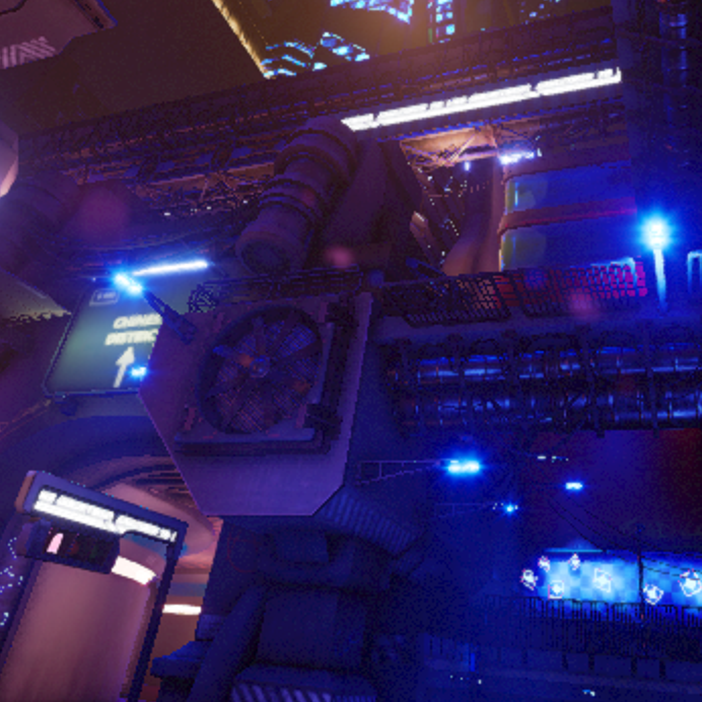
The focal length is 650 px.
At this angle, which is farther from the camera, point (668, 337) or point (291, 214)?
point (291, 214)

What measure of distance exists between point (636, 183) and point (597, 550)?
63.4ft

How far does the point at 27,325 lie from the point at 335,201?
51.1 ft

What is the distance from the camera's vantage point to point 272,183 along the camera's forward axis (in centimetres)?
2642

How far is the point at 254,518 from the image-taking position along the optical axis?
17.9 meters

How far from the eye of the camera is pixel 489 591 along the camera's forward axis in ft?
96.4

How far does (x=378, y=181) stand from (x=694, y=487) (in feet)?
71.8

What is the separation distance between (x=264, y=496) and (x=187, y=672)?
7243mm

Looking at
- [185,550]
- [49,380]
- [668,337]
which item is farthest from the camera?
[185,550]

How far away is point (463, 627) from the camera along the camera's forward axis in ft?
85.6

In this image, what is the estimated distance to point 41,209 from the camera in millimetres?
34813

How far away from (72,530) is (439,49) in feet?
147

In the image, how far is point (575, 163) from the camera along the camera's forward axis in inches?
1696

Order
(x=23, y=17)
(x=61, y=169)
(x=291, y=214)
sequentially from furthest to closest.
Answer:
1. (x=61, y=169)
2. (x=291, y=214)
3. (x=23, y=17)

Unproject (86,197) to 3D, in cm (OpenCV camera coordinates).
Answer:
(-1445, -877, 3782)

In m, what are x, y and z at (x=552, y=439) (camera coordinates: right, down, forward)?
(11.30, 4.77, 35.56)

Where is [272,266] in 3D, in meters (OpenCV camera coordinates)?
(-2.91, -3.41, 25.75)

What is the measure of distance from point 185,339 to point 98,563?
21.2ft

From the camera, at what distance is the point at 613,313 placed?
1569 centimetres

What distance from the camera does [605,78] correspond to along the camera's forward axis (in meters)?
42.7

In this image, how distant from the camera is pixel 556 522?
3368cm

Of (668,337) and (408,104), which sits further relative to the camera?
(408,104)
